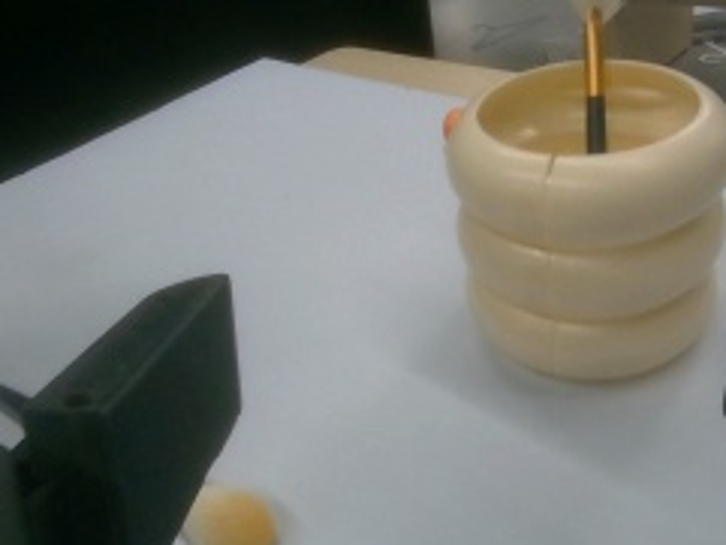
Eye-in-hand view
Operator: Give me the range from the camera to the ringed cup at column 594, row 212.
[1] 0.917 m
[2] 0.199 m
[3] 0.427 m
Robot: [2]
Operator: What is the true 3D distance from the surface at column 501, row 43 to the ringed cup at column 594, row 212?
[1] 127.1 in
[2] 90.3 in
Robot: [2]
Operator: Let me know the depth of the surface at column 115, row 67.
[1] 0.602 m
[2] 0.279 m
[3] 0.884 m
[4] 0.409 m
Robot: [3]
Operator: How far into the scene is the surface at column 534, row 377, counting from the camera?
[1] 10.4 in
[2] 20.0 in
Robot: [1]
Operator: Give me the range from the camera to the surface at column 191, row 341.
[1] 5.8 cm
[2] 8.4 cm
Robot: [2]
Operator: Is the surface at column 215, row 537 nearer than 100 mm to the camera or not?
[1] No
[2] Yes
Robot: [1]
